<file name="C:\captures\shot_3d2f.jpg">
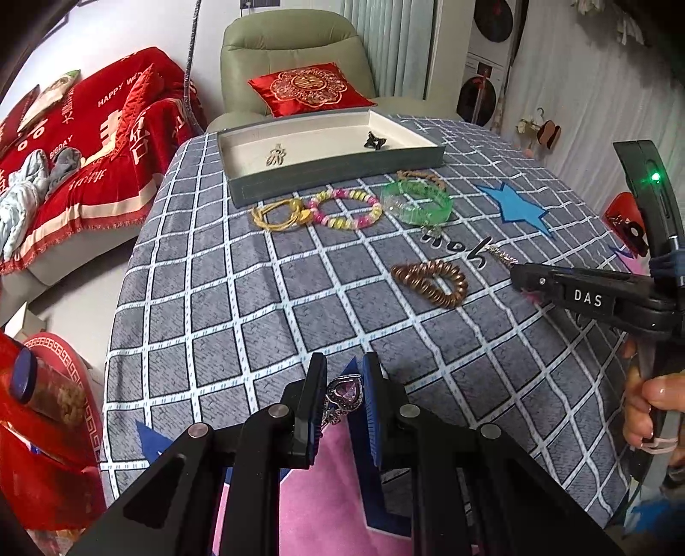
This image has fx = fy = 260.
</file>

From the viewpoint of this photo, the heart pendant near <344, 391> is 4.9 in away.
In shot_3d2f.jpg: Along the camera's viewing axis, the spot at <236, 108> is 35.4 in out.
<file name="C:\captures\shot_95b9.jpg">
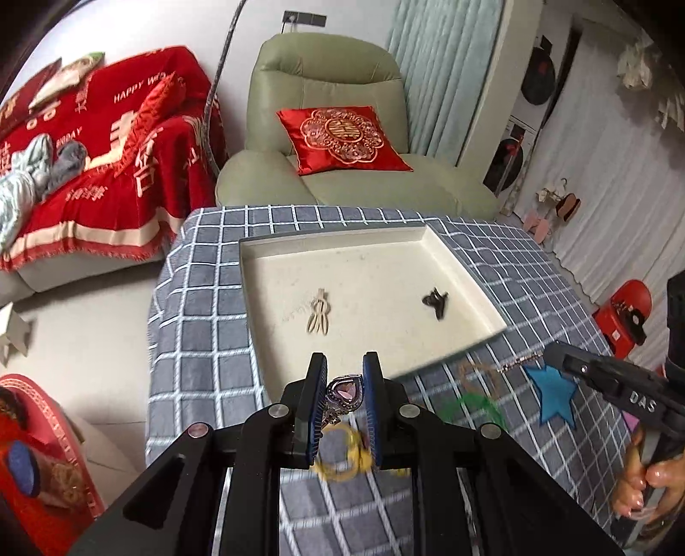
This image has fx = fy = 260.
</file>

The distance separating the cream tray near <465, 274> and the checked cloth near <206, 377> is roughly 13.5 in.
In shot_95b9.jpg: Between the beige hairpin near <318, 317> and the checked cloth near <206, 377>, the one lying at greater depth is the beige hairpin.
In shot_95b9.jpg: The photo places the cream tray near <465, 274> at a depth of 13.6 in.
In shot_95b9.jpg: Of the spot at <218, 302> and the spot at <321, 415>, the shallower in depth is the spot at <321, 415>.
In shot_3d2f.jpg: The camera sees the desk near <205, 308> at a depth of 7.0 in.
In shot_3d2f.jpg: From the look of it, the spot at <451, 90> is 42.3 in from the camera.
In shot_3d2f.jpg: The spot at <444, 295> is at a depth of 7.1 in.
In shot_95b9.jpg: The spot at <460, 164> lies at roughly 44.9 in from the camera.
